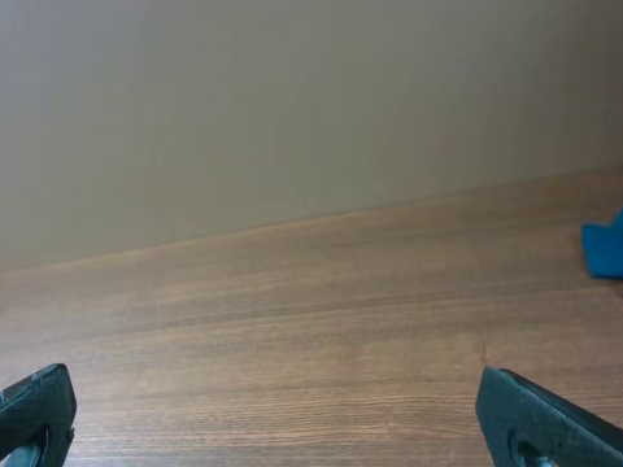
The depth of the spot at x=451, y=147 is 57 centimeters.
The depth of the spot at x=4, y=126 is 59 centimeters.
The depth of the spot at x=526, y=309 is 37 centimeters.
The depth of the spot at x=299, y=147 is 58 centimeters.
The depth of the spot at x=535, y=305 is 37 centimeters.
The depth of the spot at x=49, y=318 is 54 centimeters.
